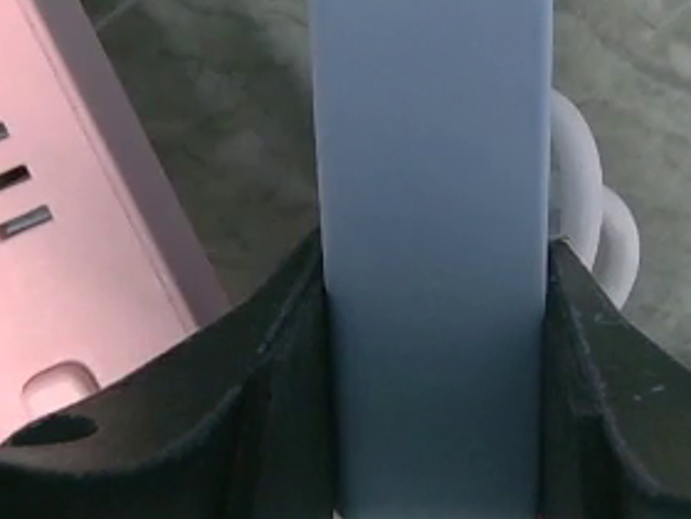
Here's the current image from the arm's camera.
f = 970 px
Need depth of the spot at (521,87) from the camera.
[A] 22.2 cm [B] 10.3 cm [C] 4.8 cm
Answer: [B] 10.3 cm
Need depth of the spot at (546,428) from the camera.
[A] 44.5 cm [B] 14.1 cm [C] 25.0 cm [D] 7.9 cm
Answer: [D] 7.9 cm
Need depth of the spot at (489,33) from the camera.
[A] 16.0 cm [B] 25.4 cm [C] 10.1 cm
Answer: [C] 10.1 cm
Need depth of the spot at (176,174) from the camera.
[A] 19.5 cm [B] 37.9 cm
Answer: [A] 19.5 cm
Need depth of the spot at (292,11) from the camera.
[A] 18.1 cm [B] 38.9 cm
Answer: [A] 18.1 cm
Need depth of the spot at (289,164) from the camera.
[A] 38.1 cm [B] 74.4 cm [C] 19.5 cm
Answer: [C] 19.5 cm
